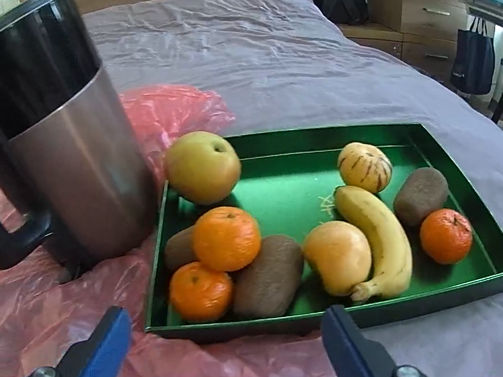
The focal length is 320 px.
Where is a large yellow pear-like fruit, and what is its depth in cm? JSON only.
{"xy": [203, 167], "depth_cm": 26.7}
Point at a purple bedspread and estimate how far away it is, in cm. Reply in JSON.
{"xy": [235, 33], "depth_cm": 76.3}
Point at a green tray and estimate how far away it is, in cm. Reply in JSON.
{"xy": [432, 148], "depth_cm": 29.6}
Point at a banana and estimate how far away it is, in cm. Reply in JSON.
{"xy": [378, 240], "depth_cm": 21.4}
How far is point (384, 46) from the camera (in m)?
1.254
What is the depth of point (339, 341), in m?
0.093
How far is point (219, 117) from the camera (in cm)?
38.8
